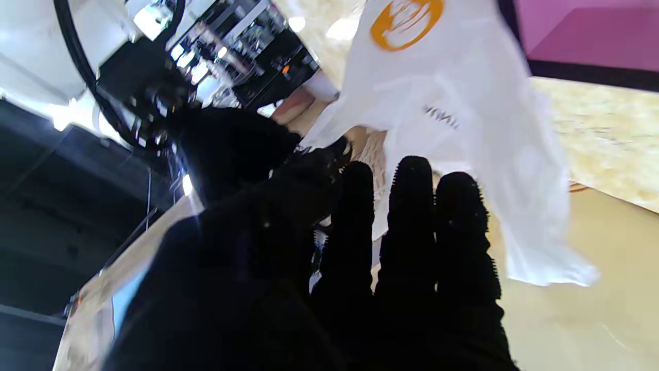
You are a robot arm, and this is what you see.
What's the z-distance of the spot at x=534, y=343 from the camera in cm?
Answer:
The camera is 31 cm from the spot at x=534, y=343.
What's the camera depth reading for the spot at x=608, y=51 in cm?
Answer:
It's about 18 cm away.
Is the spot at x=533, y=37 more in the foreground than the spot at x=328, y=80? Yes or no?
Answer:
Yes.
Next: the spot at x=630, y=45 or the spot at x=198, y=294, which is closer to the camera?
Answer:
the spot at x=198, y=294
